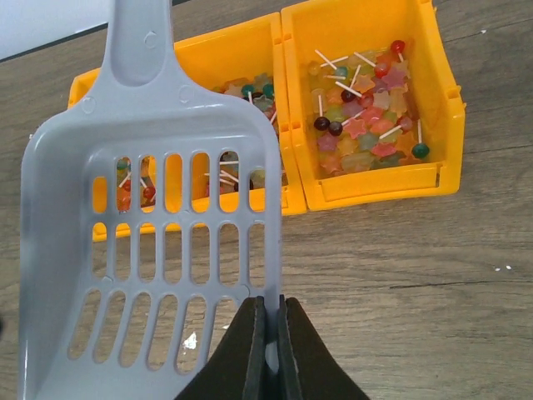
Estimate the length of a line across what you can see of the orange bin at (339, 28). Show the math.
True size ≈ 12.2 cm
Opposite edges: (290, 108), (460, 89)
Apparent size = sqrt((460 - 290)^2 + (108 - 89)^2) = 171 px
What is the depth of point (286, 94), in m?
0.27
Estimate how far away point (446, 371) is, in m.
0.25
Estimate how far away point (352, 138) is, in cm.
31.5
